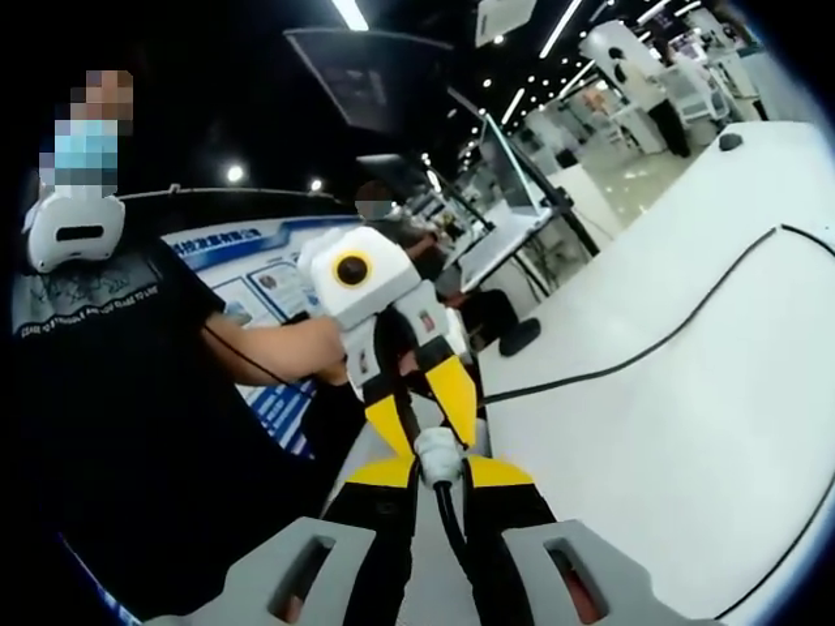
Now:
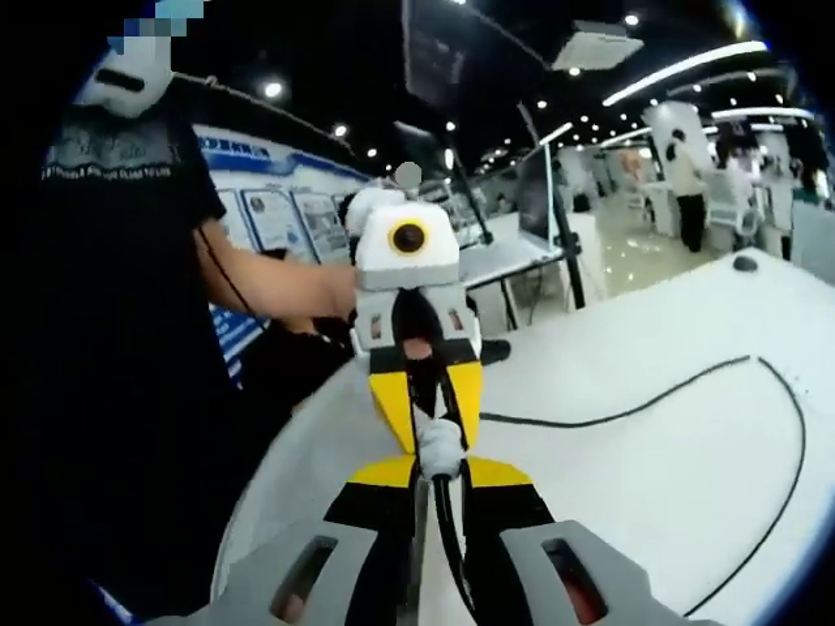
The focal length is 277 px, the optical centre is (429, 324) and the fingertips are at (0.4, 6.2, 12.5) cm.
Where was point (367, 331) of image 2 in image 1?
[357, 369]
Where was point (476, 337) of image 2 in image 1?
[451, 329]
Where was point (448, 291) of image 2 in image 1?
[415, 296]
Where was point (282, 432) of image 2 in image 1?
[337, 478]
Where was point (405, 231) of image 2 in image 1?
[345, 265]
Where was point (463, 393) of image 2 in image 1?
[448, 393]
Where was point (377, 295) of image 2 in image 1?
[358, 330]
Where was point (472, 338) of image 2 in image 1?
[446, 332]
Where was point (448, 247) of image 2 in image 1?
[392, 258]
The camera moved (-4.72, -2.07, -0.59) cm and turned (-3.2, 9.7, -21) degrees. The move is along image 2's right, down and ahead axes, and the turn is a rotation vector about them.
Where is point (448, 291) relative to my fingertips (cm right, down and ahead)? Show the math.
Match in image 1: (415, 296)
Lens distortion: small
Without the rotation = (415, 296) rotated by (3.2, -9.7, 21) degrees = (382, 268)
Parallax in x = 382 - 448 = -66 px
Pixels from centre = 382 - 429 = -47 px
Depth = (focal length * move right - pixels from centre * move ahead) / parallax = (277 * (-4.72) - (-47) * (-0.59)) / (-66) = (-1307.44 - 27.73) / (-66) = -1335.17 / (-66) = 20.2 cm
Right of the camera = (x - centre x) * depth / focal length = (448 - 429) * 20.2 / 277 = 1.4 cm
Down from the camera = (y - centre y) * depth / focal length = (291 - 324) * 20.2 / 277 = -2.4 cm
Offset = (right, down, depth) - fingertips = (1.4, -2.4, 20.2) - (0.4, 6.2, 12.5) = (1.0, -8.6, 7.7) cm
Between the fingers? no
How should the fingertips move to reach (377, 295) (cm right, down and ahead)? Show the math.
Match in image 1: (358, 330)
Lens distortion: small
Without the rotation = (358, 330) rotated by (3.2, -9.7, 21) degrees = (312, 278)
Parallax in x = 312 - 377 = -65 px
Pixels from centre = 312 - 429 = -117 px
Depth = (focal length * move right - pixels from centre * move ahead) / parallax = (277 * (-4.72) - (-117) * (-0.59)) / (-65) = (-1307.44 - 69.03) / (-65) = -1376.47 / (-65) = 21.2 cm
Right of the camera = (x - centre x) * depth / focal length = (377 - 429) * 21.2 / 277 = -4.0 cm
Down from the camera = (y - centre y) * depth / focal length = (295 - 324) * 21.2 / 277 = -2.2 cm
Offset = (right, down, depth) - fingertips = (-4.0, -2.2, 21.2) - (0.4, 6.2, 12.5) = (-4.4, -8.4, 8.7) cm
Between the fingers? no
